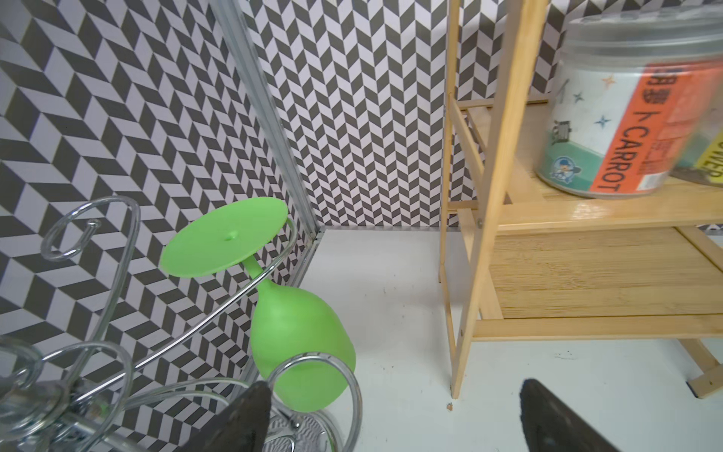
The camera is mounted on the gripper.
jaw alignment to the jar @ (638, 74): right 123 mm and up 102 mm
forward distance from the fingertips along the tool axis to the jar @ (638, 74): 82 mm
